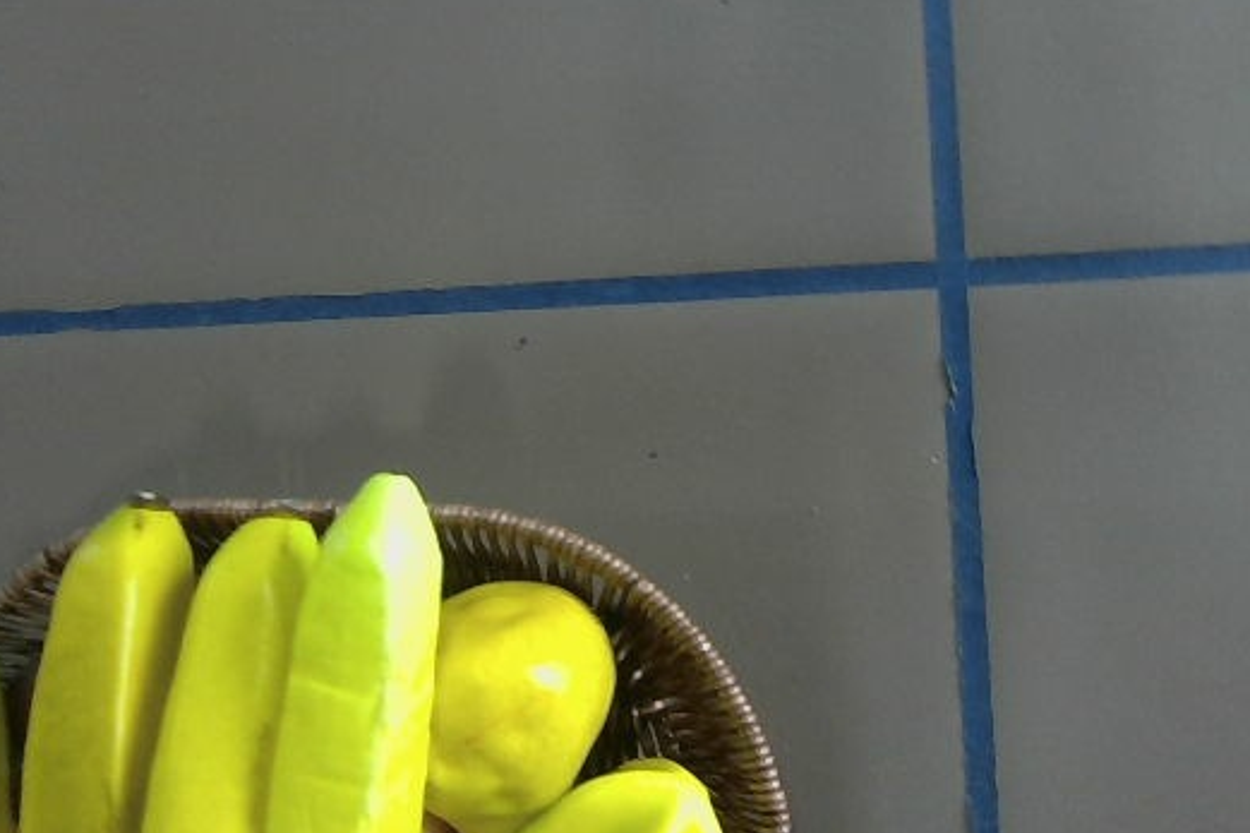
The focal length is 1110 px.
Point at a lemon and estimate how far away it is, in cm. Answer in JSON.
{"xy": [526, 654], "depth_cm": 32.8}
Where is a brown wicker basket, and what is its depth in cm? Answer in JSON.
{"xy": [680, 704], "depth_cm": 36.9}
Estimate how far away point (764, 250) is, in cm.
40.4
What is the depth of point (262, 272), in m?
0.43
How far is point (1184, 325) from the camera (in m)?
0.38
